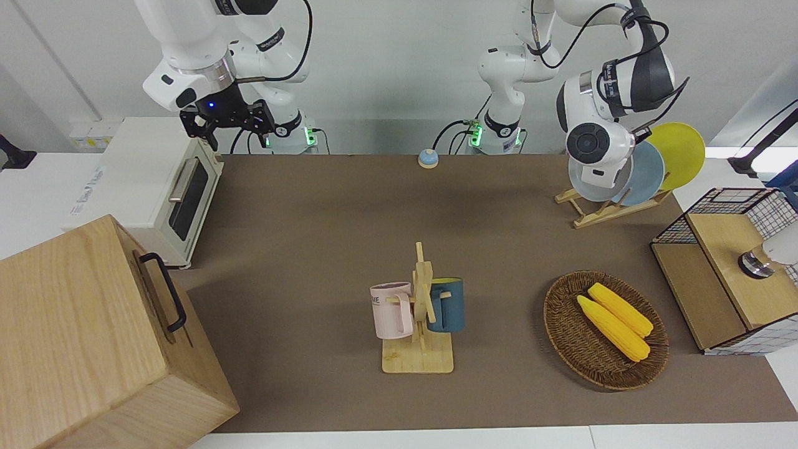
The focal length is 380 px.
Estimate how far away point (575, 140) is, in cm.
67.4
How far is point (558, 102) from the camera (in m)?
0.726
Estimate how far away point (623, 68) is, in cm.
64.2
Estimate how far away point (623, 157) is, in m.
0.740
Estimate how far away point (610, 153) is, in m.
0.661
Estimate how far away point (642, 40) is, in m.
0.646
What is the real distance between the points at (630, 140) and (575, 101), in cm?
14.5
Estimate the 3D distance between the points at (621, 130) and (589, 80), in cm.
10.6
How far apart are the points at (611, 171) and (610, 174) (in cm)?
0.7
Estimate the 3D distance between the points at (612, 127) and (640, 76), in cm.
8.6
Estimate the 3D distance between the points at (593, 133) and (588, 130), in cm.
1.0
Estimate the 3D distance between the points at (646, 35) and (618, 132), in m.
0.162
